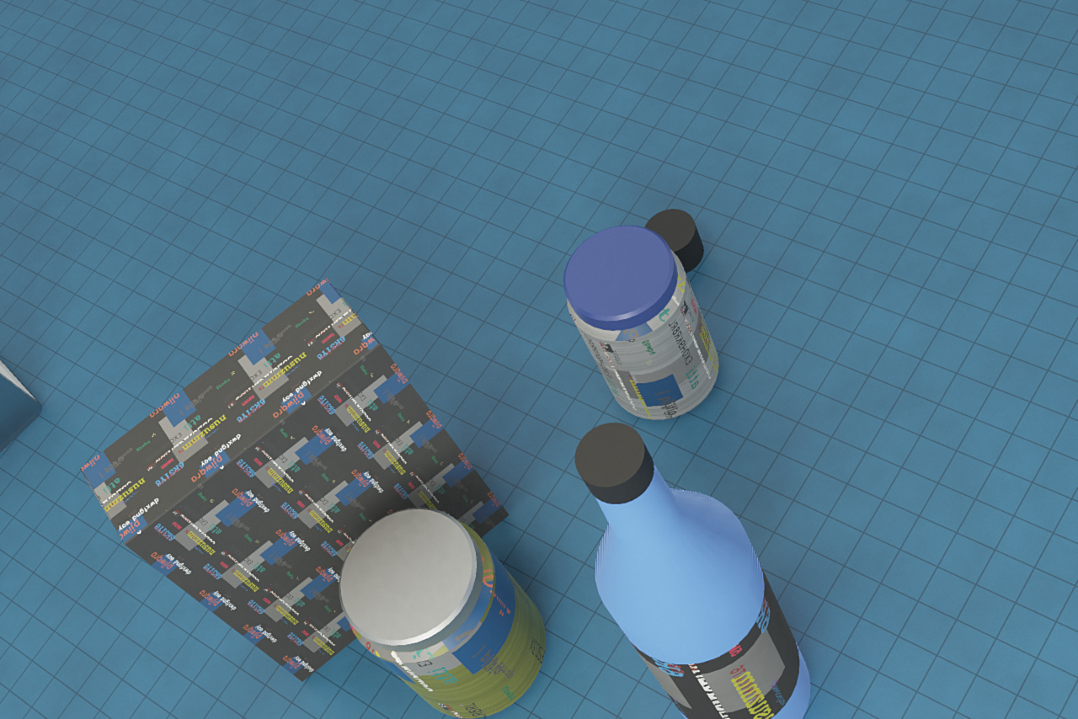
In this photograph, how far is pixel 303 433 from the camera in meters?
0.813

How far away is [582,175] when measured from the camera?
3.629 ft

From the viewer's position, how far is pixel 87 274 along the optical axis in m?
1.207

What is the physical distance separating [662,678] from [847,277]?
13.34 inches

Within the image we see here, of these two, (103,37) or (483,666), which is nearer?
(483,666)

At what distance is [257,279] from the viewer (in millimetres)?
1150

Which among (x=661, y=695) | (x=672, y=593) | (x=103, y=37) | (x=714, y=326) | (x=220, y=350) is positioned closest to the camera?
(x=672, y=593)

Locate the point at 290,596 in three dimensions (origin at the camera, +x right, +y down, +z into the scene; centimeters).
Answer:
(-14.7, 14.0, 89.9)

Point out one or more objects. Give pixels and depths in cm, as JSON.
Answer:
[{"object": "bottle", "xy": [689, 588], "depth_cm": 69.0}, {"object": "jar", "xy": [641, 322], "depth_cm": 88.6}]

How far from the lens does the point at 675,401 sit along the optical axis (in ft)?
3.146

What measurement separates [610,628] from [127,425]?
0.412 meters

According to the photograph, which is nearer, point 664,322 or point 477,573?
point 477,573

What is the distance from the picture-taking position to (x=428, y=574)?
0.832m

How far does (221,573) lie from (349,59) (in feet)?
1.762

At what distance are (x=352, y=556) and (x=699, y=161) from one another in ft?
1.323

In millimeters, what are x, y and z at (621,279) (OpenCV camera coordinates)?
(49, -47, 893)

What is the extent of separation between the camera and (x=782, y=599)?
897 millimetres

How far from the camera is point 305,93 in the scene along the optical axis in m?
1.237
